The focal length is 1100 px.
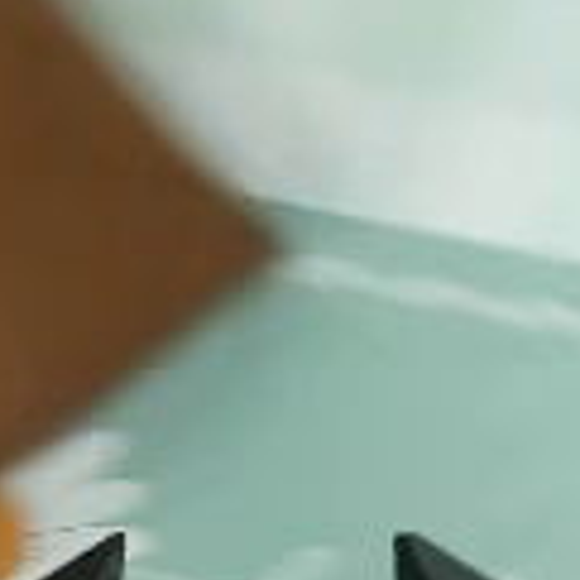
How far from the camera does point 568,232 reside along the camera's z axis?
0.342 m

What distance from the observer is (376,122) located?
34.5 cm

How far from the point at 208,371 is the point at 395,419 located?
2.57 inches

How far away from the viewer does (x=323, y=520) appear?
0.377m

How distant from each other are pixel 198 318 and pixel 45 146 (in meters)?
0.077

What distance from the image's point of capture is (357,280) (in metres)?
0.358

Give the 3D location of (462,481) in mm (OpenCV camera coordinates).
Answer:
(57, 64, 365)

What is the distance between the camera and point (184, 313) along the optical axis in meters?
0.369

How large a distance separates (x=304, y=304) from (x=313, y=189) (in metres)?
0.038

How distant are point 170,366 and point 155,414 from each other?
0.061ft

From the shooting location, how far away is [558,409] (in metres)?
0.354

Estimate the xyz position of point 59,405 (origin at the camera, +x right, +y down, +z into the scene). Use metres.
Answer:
(-0.081, 0.041, 0.383)

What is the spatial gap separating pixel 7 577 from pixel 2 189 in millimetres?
147

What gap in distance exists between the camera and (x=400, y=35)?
1.105 ft

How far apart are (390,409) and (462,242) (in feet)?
0.199

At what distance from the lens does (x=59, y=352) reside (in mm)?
378

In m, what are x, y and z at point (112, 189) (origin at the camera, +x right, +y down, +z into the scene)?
(-0.059, -0.033, 0.364)

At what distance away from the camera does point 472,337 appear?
35.5cm
